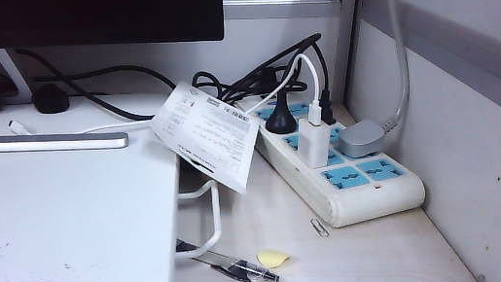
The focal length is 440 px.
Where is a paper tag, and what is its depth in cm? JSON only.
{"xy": [208, 137], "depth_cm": 43.4}
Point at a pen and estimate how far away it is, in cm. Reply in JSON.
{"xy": [235, 266], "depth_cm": 35.9}
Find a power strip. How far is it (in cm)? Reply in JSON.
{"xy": [338, 166], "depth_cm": 43.8}
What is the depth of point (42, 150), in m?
0.416
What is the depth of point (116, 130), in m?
0.453
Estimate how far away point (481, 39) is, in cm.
33.4
